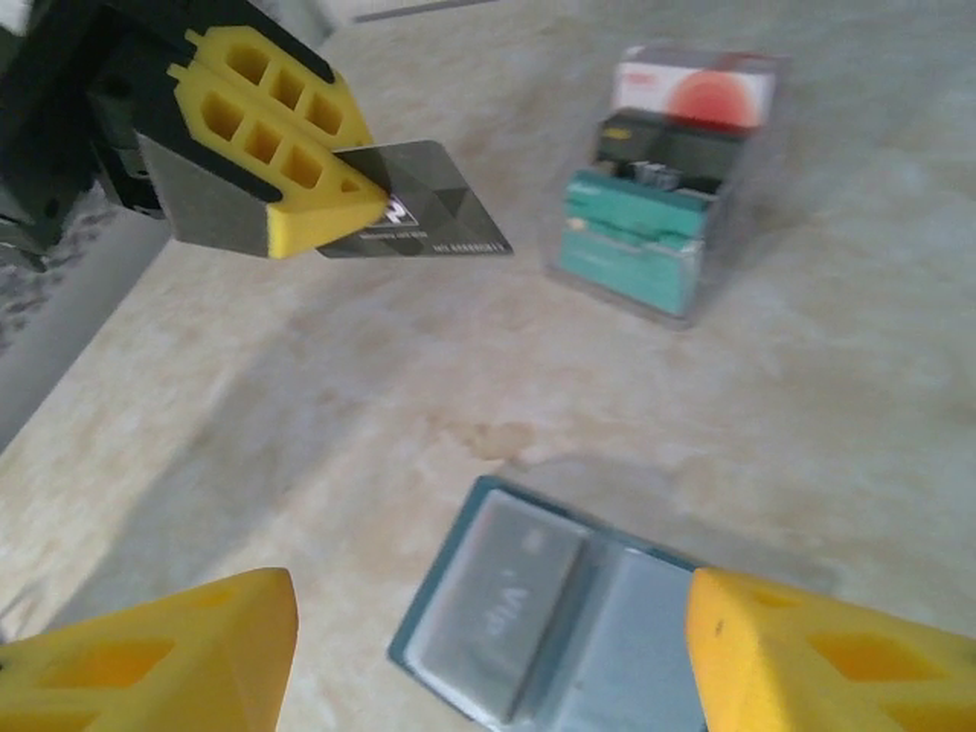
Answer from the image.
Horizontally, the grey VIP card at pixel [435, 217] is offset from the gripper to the left.
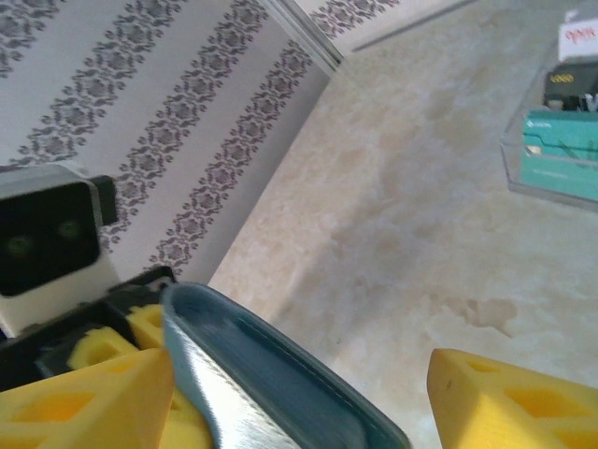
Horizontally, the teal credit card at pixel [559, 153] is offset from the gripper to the right.
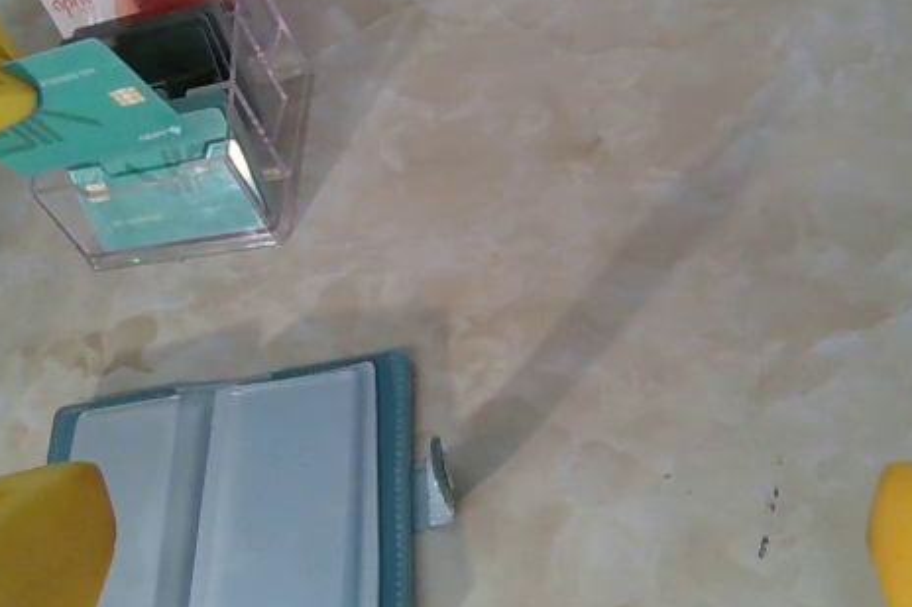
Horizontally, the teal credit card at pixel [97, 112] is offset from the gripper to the left.
